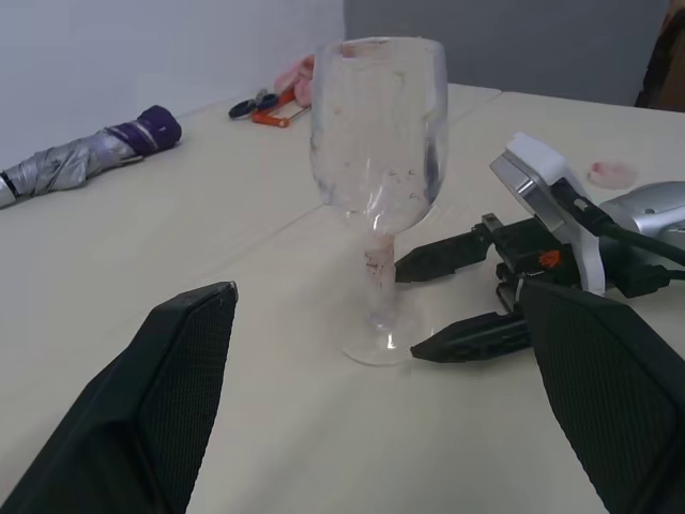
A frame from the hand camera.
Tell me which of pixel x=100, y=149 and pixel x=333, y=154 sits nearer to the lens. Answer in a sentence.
Pixel x=333, y=154 is closest.
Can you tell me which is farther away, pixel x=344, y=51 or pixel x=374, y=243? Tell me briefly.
Pixel x=374, y=243.
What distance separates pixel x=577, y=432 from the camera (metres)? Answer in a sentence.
Pixel x=577, y=432 sits about 0.079 m away.
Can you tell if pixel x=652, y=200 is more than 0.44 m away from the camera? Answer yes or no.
no
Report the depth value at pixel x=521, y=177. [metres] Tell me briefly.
Looks like 0.213 m.
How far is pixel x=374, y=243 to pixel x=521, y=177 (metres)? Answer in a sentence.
They're about 0.082 m apart.
